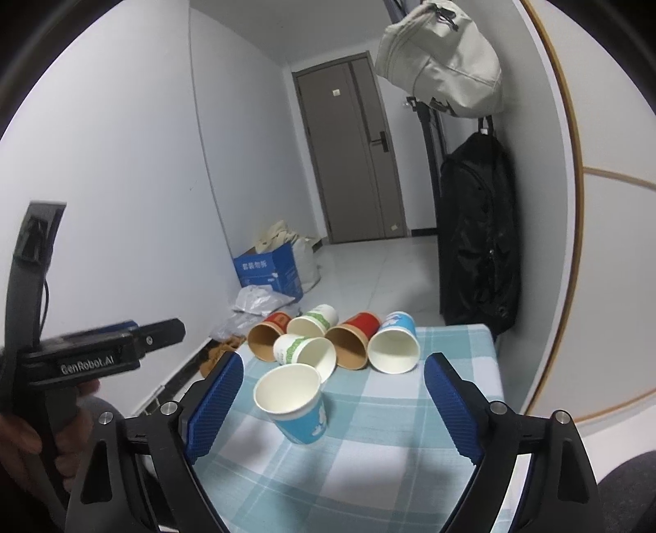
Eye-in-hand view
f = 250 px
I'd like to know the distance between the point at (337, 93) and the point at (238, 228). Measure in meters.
1.755 m
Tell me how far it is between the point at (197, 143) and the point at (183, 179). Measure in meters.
0.257 m
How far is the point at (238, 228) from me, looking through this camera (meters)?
1.477 m
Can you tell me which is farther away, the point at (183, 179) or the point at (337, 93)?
the point at (337, 93)
